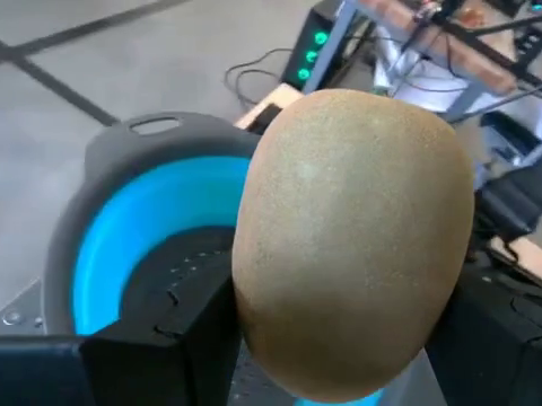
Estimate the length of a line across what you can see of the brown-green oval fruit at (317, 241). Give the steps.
True size ≈ 4.2 cm
Endpoints: (238, 224), (458, 273)
Size in the image = √((458 − 238)² + (273 − 224)²) = 225 px
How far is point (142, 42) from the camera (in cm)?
205.4
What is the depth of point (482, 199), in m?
0.510
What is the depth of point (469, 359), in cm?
7.3
